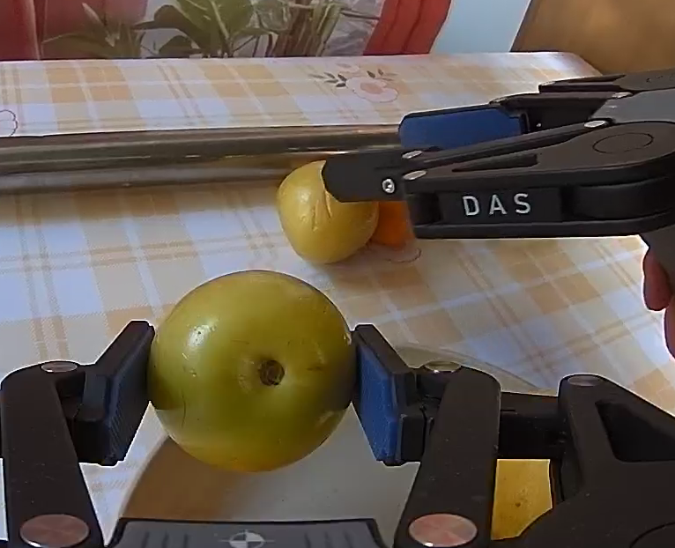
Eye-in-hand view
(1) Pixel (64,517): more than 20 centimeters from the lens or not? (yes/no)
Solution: No.
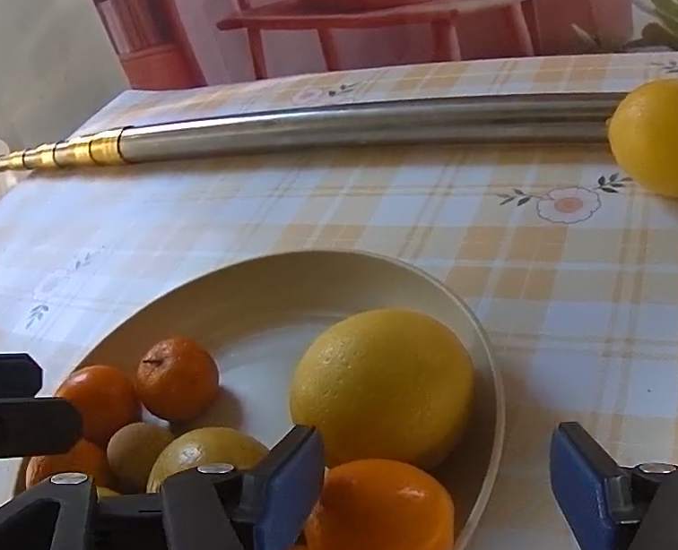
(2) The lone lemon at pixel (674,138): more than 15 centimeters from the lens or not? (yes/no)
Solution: Yes.
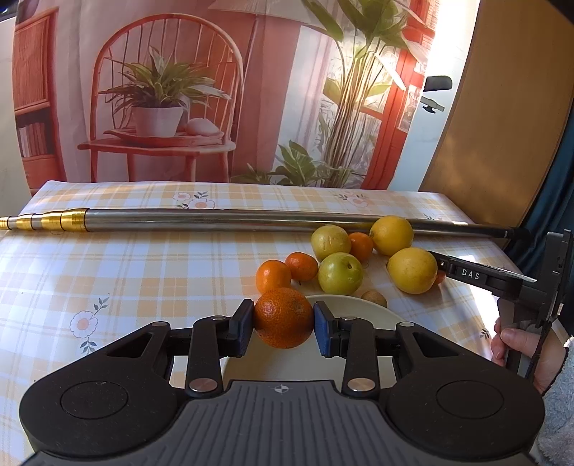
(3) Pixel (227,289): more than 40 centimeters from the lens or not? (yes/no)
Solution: No.
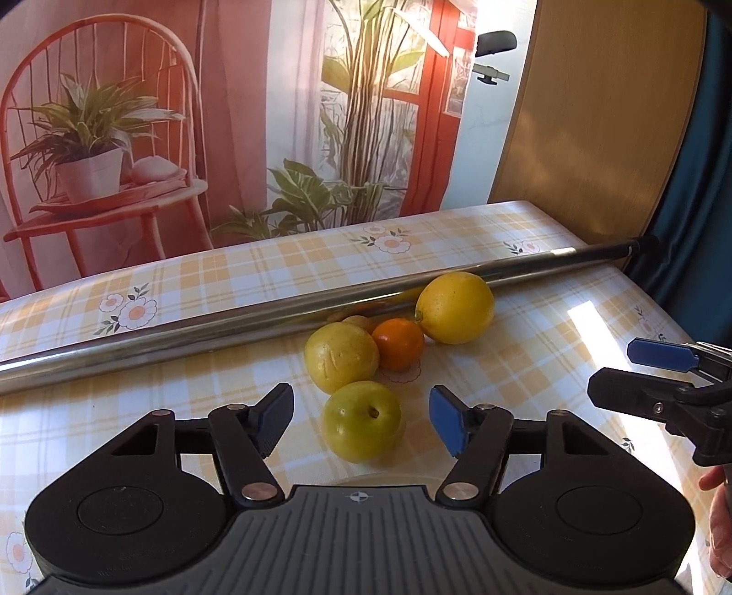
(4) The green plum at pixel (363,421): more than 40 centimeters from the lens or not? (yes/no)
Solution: No.
